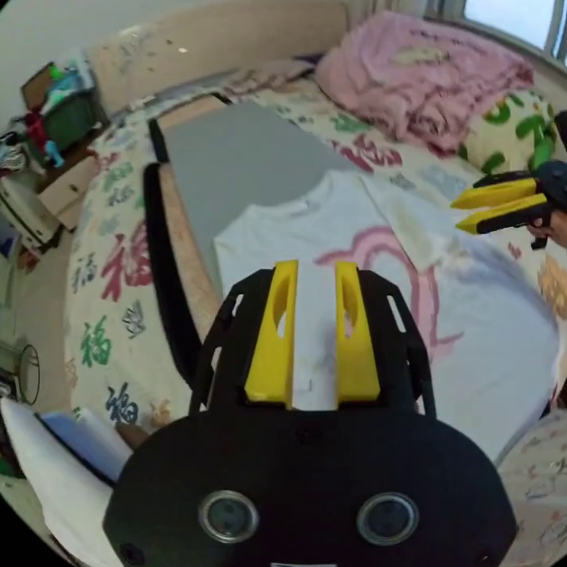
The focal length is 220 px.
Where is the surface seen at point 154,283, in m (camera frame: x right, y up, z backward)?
(-0.276, -0.005, -0.439)

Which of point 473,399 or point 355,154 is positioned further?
point 355,154

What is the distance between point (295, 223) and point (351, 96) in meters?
0.800

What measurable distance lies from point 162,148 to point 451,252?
108.9 centimetres

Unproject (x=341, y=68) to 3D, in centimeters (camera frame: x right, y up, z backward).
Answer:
(24.4, 104.2, -73.7)

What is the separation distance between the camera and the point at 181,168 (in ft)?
2.152

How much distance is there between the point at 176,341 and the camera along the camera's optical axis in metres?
0.380

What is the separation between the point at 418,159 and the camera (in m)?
0.589

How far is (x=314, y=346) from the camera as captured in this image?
359 mm

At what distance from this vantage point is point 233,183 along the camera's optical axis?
578 millimetres

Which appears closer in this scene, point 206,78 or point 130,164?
point 130,164

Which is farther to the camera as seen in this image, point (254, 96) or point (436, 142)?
point (254, 96)

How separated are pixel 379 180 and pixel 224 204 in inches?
16.60

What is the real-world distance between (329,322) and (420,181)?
0.514 meters

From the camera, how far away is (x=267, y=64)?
40.17 inches

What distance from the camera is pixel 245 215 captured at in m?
0.506

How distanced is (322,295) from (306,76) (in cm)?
158.4

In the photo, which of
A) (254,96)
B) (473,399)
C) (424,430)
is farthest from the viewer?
(254,96)

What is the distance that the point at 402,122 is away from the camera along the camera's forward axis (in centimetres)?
59.0

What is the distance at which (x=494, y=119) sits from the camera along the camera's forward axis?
0.428m

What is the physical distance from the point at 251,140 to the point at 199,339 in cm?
68.1

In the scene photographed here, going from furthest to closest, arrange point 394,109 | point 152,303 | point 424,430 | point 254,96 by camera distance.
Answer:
point 254,96 > point 394,109 > point 152,303 > point 424,430

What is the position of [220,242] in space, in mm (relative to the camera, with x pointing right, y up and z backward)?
(-140, 87, -479)
